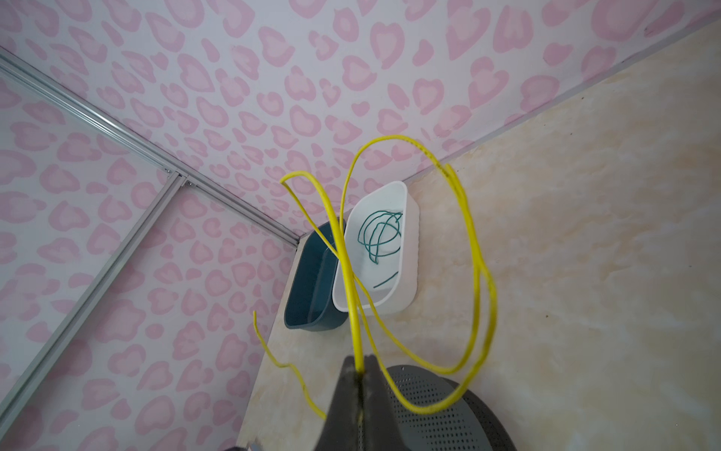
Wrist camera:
Q1. Of point (529, 388) and point (625, 370), which is a longer way from the camera?
A1. Point (529, 388).

Q2. Of point (530, 92) and point (178, 296), which is a longer way from the camera?
A2. Point (178, 296).

Q3. Of point (94, 342) and point (185, 256), which is a longer way from the camera?
A3. Point (185, 256).

Q4. Estimate the camera's range to point (506, 152). Measure in centimeters.
A4. Roughly 43.1 cm.

Q5. Say how far point (185, 256) is from point (530, 92). Measure in centimeters.
A5. Roughly 87.3 cm.

Q6. I want to know how far point (506, 152) is from point (178, 296). Measure in centimeters.
A6. Roughly 81.7 cm.

Q7. Could you tell me how far apart point (529, 388) and point (625, 370) really are in centimeters?
A7. Roughly 8.1 cm.

